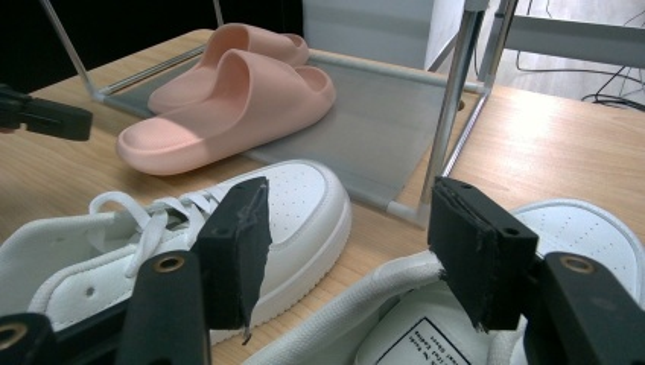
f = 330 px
nearer of point (x=17, y=222) and point (x=23, y=165) ... point (x=17, y=222)
point (x=257, y=345) camera distance ... 20.9 cm
point (x=224, y=29) depth ... 43.7 cm
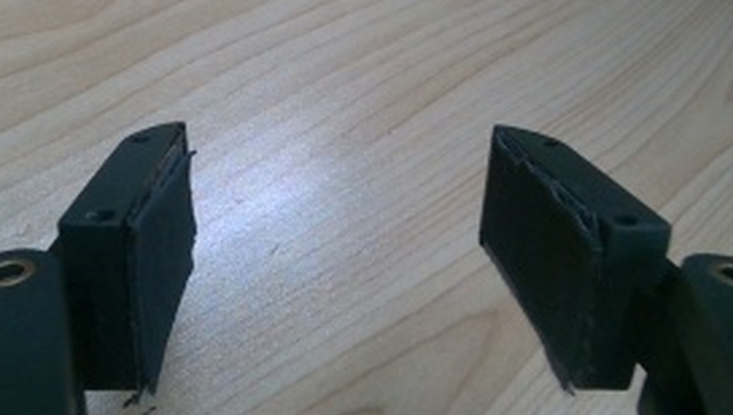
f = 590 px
nearer of point (x=702, y=230) and point (x=524, y=206) ... point (x=524, y=206)
point (x=580, y=292) camera distance ... 8.5 cm
point (x=222, y=370) depth ... 12.1 cm
